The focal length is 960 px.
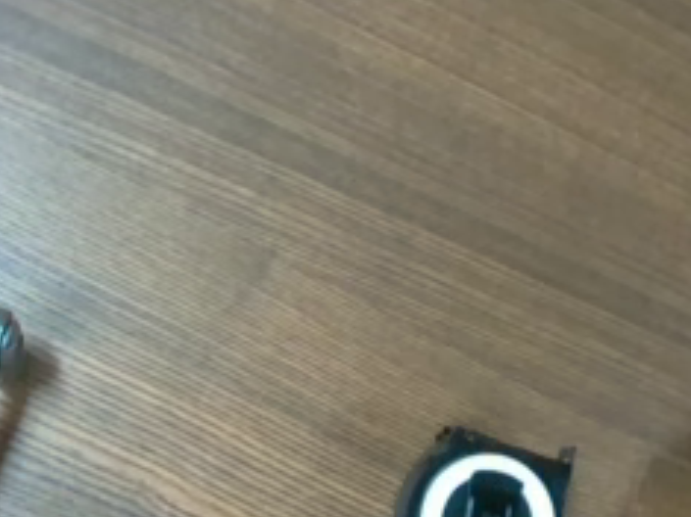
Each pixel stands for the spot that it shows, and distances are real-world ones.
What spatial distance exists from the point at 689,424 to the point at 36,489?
24.1cm

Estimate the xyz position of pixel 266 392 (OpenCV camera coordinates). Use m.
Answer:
(-0.027, 0.047, 0.340)

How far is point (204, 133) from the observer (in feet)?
1.197

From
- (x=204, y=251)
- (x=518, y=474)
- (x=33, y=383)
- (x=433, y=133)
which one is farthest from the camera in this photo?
(x=433, y=133)

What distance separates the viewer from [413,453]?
0.342 metres

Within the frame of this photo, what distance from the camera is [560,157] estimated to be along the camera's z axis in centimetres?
38.9

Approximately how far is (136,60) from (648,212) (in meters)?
0.211

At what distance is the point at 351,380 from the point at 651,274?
0.437ft

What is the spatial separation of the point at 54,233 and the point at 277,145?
0.086 meters

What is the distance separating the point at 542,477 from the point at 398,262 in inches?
3.96

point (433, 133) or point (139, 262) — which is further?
point (433, 133)

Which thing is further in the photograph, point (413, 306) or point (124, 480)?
point (413, 306)

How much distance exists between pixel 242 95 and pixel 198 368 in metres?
0.106

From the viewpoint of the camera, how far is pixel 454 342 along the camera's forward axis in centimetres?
35.8

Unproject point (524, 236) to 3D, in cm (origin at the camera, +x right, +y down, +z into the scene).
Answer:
(7.2, -0.9, 37.6)

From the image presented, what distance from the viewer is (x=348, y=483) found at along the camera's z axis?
0.335 m

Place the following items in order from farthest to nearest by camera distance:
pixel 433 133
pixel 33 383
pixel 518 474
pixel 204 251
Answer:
1. pixel 433 133
2. pixel 204 251
3. pixel 33 383
4. pixel 518 474

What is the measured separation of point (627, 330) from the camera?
14.65 inches

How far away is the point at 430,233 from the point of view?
1.211 ft

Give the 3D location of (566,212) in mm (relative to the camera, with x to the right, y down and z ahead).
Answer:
(90, -18, 383)

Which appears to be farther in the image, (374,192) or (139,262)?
(374,192)

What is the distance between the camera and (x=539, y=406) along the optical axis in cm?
35.6

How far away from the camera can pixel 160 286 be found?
34.5cm
